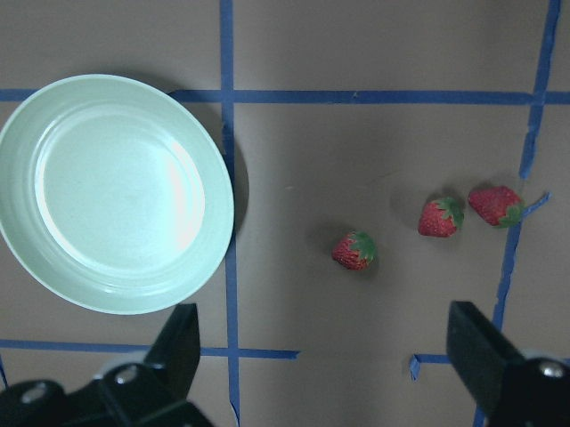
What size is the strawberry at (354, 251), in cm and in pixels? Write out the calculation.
True size ≈ 3.2 cm
Opposite edges: (344, 266), (367, 235)
Size in the image = √((367 − 344)² + (266 − 235)²) = 39 px
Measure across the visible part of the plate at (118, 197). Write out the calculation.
True size ≈ 19.7 cm
Opposite edges: (116, 76), (116, 313)
Size in the image = 313 − 76 = 237 px
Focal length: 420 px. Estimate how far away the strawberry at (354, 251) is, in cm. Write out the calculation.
Distance from the camera = focal length × true size ÷ size in the image = 420 × 3.2 ÷ 39 = 34.5 cm
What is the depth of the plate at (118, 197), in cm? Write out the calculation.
Distance from the camera = focal length × true size ÷ size in the image = 420 × 19.7 ÷ 237 = 34.9 cm
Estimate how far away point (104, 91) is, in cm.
31.2
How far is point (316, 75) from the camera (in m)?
0.316
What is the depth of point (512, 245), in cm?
34.9
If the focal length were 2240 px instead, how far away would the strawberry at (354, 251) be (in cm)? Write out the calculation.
Distance from the camera = focal length × true size ÷ size in the image = 2240 × 3.2 ÷ 39 = 183.8 cm
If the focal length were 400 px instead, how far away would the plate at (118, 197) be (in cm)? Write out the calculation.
Distance from the camera = focal length × true size ÷ size in the image = 400 × 19.7 ÷ 237 = 33.2 cm
